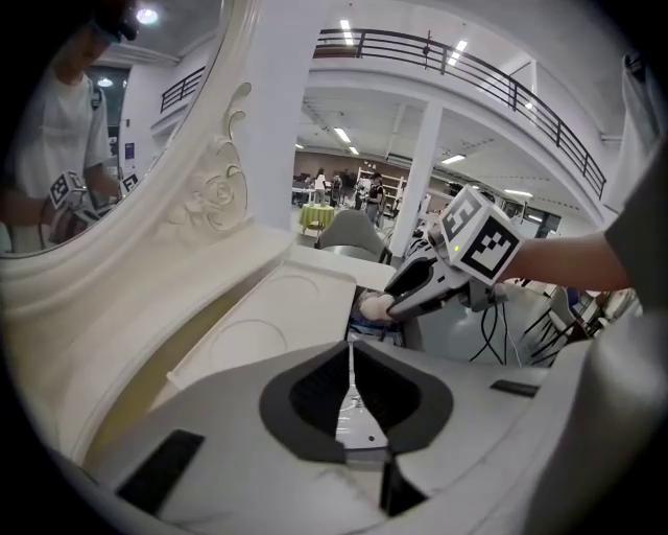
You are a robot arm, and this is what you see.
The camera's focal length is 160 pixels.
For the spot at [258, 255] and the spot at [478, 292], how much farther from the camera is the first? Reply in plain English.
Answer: The extra depth of the spot at [258, 255] over the spot at [478, 292] is 129 mm.
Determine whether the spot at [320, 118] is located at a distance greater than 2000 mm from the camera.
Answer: yes
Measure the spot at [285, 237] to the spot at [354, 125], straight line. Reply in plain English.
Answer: A string stretched from the spot at [285, 237] to the spot at [354, 125] would measure 4086 mm.
